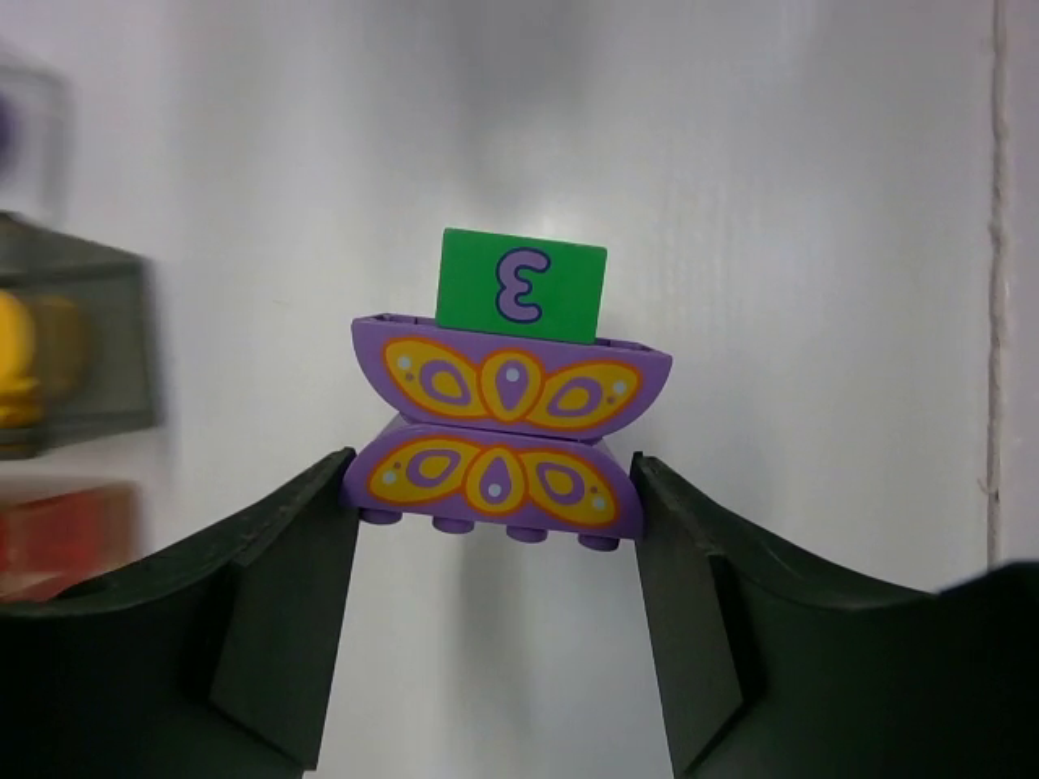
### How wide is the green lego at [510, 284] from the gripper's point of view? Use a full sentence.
The green lego at [510, 284] is roughly 0.7 in across.

